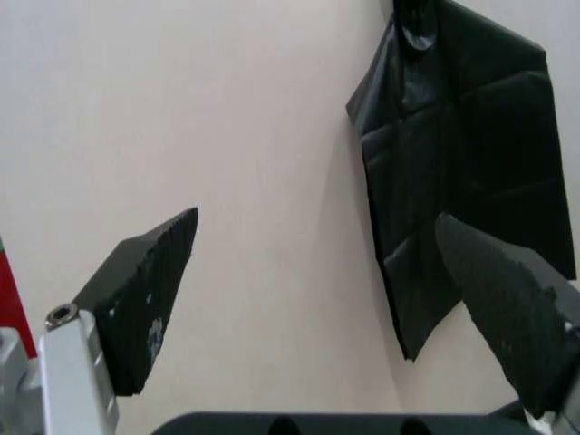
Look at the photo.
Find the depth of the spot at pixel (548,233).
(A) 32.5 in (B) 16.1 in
(B)
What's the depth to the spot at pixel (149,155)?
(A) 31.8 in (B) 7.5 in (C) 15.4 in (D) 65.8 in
(C)
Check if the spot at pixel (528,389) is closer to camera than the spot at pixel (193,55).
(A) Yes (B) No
(A)
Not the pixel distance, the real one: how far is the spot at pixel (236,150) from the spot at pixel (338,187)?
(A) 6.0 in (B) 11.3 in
(A)
